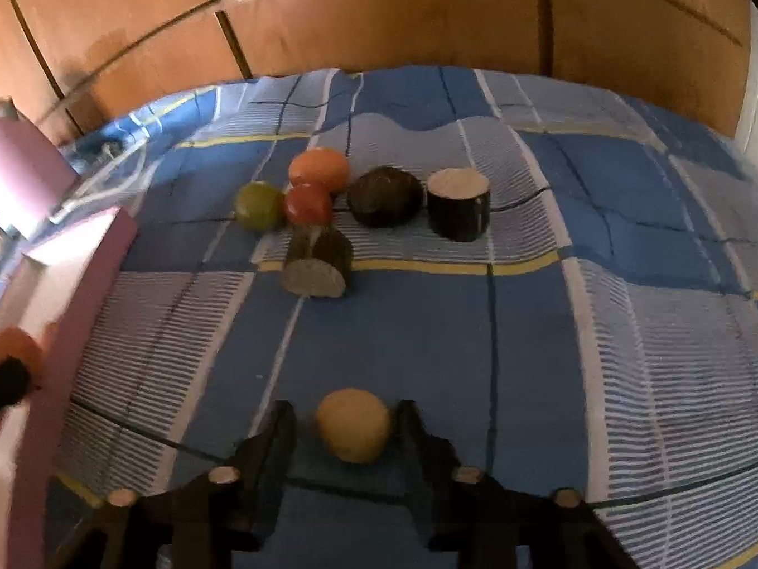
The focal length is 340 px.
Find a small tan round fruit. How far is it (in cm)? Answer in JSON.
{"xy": [352, 418], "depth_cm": 10.5}
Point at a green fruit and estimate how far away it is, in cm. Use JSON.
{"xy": [256, 204], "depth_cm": 19.2}
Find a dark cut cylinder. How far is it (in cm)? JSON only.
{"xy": [457, 194], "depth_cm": 15.3}
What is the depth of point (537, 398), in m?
0.112
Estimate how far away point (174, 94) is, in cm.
37.8
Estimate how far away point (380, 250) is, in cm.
17.6
